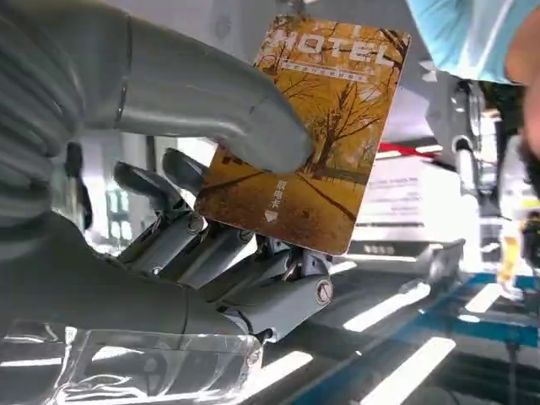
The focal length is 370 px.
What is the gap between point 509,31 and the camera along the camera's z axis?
0.55m

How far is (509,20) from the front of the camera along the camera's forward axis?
1.774 feet

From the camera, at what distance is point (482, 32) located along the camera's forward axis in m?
0.57

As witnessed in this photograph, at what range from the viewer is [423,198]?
22.700ft

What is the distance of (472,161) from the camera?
1707 millimetres

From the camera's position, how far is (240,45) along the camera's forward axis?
54.26 inches

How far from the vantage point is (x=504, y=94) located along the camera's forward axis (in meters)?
1.65

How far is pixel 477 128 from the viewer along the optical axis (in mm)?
1730
